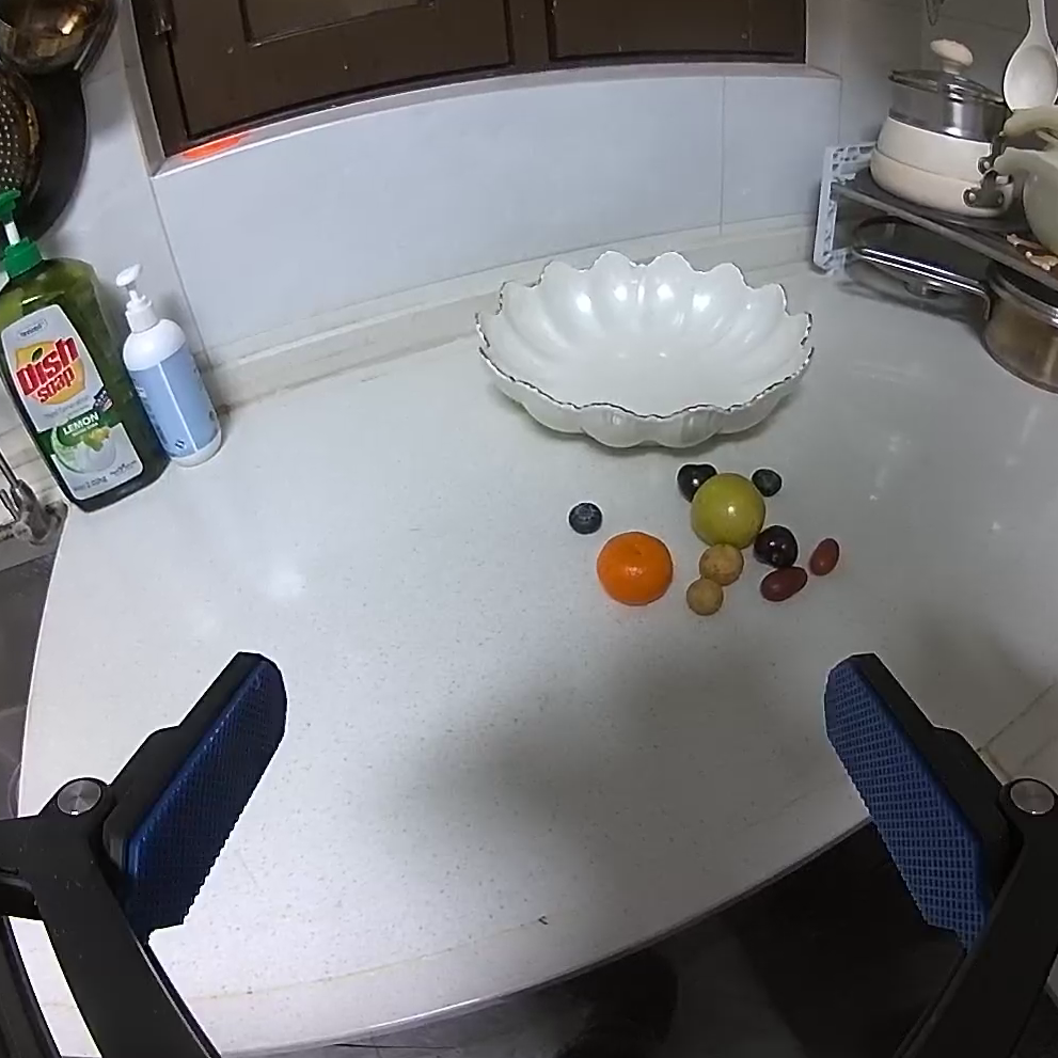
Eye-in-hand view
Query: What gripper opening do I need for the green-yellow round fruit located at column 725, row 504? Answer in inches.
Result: Width-wise, the green-yellow round fruit located at column 725, row 504 comes in at 1.9 in.
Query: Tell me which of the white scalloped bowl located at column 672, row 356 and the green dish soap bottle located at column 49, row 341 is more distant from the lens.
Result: Between the white scalloped bowl located at column 672, row 356 and the green dish soap bottle located at column 49, row 341, the object deeper in the scene is the white scalloped bowl.
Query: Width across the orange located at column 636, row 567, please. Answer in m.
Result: From the image, the width of the orange located at column 636, row 567 is estimated at 0.046 m.
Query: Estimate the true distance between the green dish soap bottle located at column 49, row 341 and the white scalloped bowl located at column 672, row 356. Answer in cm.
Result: Between the green dish soap bottle located at column 49, row 341 and the white scalloped bowl located at column 672, row 356, the distance is 55.3 cm.
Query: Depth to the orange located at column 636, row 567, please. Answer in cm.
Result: The distance from the camera to the orange located at column 636, row 567 is 38.3 cm.
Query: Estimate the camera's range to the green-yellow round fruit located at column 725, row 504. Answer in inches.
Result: The distance from the camera to the green-yellow round fruit located at column 725, row 504 is 15.8 in.
